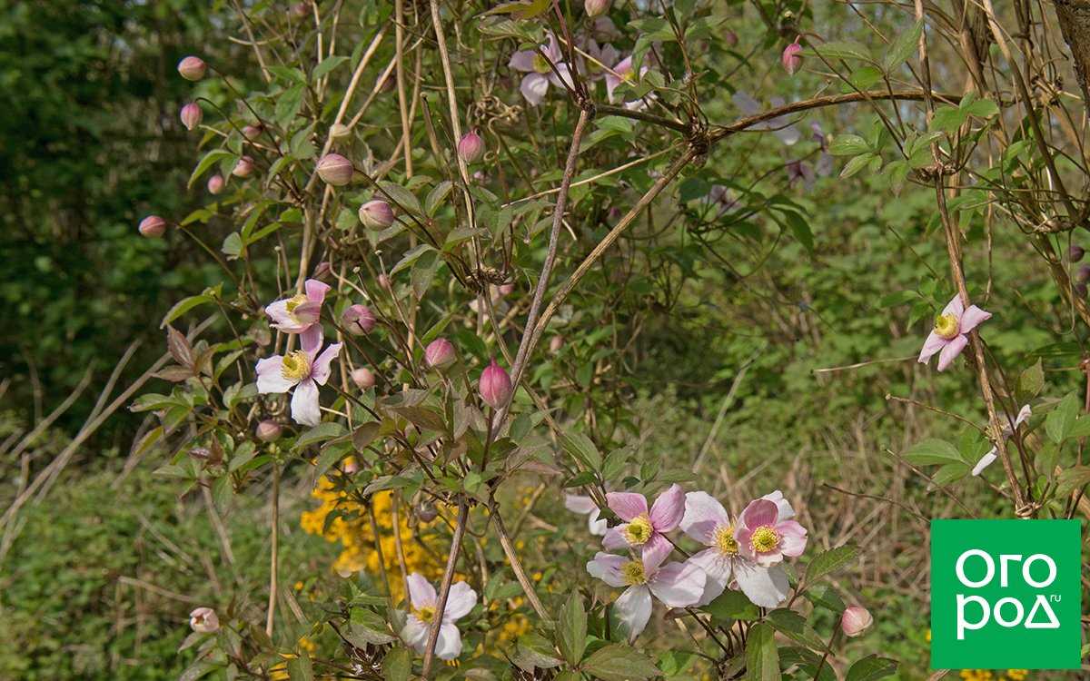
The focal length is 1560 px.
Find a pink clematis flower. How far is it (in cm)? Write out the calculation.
Position in the image: (730, 552)
Edge pixels: (686, 495), (774, 606)
Span in pixels = √((774 − 686)² + (606 − 495)²) = 142 px
Actual span ≈ 6.1 cm
Depth = focal length × actual span / span in pixels = 1560 × 6.1 / 142 = 67.0 cm
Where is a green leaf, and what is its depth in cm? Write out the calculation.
Position in the image: (572, 628)
Edge pixels: (572, 666), (573, 589)
Span in pixels = √((573 − 572)² + (666 − 589)²) = 77 px
Actual span ≈ 3.2 cm
Depth = focal length × actual span / span in pixels = 1560 × 3.2 / 77 = 64.8 cm
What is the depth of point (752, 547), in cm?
66.3
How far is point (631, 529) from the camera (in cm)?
66.2
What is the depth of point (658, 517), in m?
0.663
